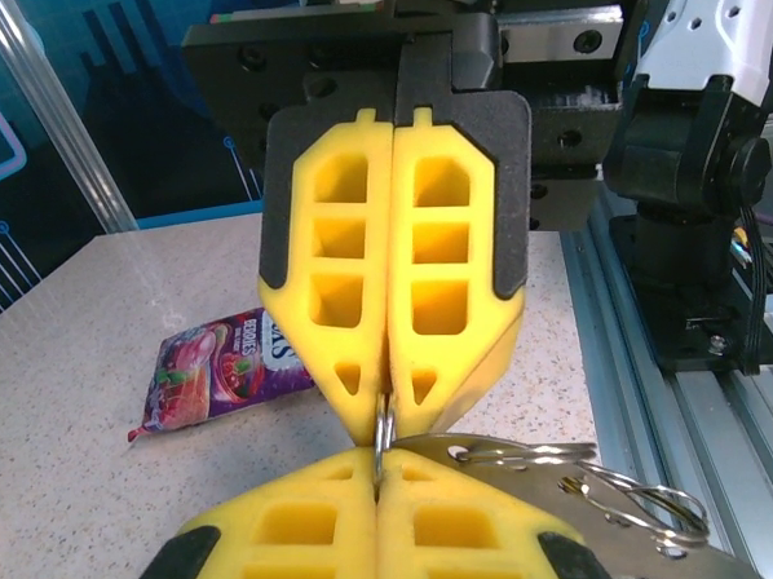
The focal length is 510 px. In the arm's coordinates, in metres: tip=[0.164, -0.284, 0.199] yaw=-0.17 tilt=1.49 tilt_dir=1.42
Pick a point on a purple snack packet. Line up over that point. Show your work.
Purple snack packet: pixel (220, 367)
Where the gripper would land: (377, 477)
Offset right in the image ≈ -0.165 m
Offset up in the image ≈ 0.239 m
Image right, in the arm's axes = (cos(yaw), sin(yaw)) = (cos(-0.17), sin(-0.17)) = (0.986, -0.169)
Image up, in the arm's axes = (-sin(yaw), cos(yaw)) = (0.169, 0.986)
Move = offset right × image right + offset up × image up = -0.165 × (0.986, -0.169) + 0.239 × (0.169, 0.986) = (-0.122, 0.264) m
Target = tip + move = (0.164, -0.284) + (-0.122, 0.264) = (0.042, -0.020) m
Length of the move = √((-0.122)² + 0.264²) = 0.291 m
Lined up before the move (within 0.02 m)? 0.291 ≥ 0.02, so no
